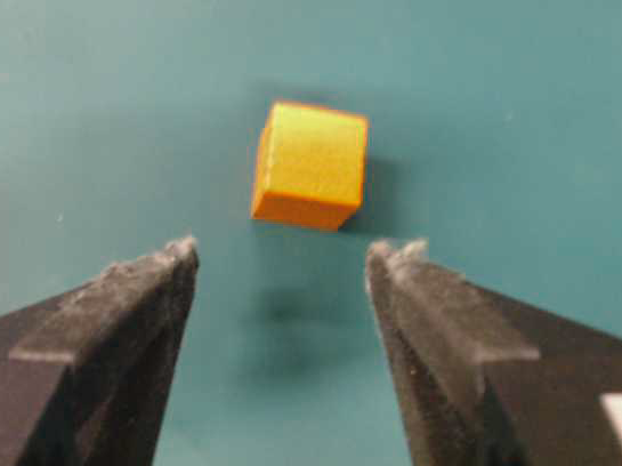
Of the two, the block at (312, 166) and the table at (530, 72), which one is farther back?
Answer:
the table
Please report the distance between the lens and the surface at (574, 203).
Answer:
roughly 23.8 cm
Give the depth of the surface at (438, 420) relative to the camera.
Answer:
roughly 12.2 cm
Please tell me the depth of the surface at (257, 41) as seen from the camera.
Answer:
roughly 22.3 cm
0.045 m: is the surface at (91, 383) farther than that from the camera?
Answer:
yep
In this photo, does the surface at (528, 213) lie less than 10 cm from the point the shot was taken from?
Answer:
nope
